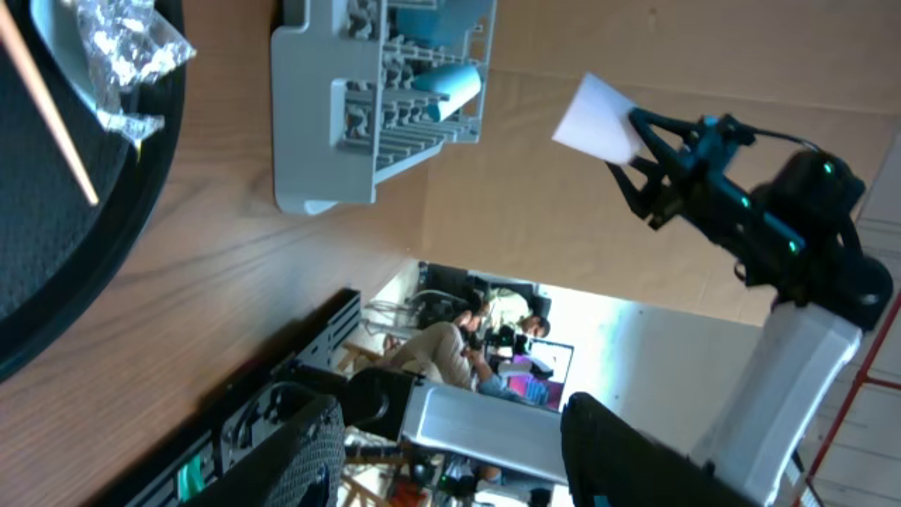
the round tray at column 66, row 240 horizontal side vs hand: left
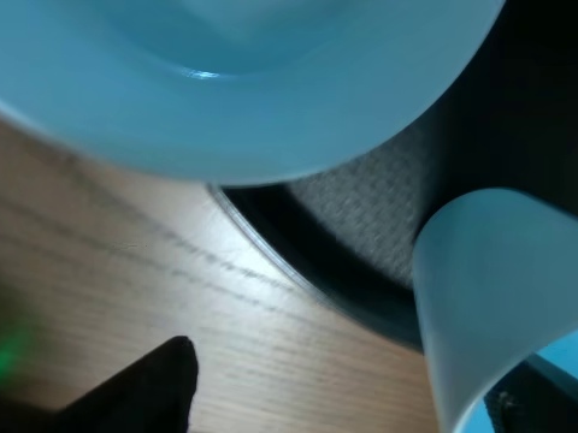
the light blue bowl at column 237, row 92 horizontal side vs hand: left
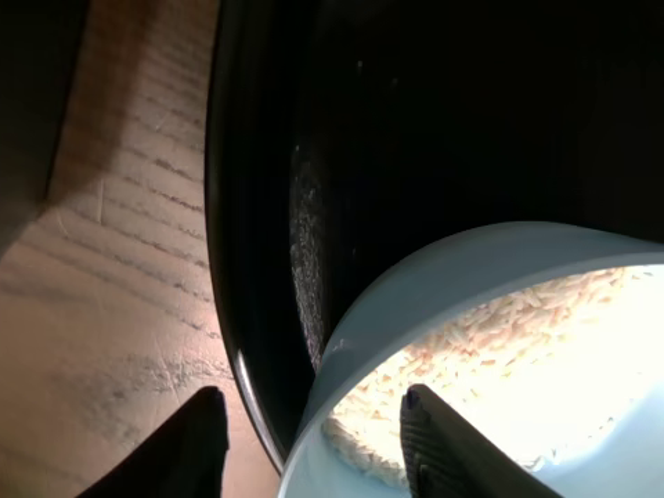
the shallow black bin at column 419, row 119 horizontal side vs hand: right
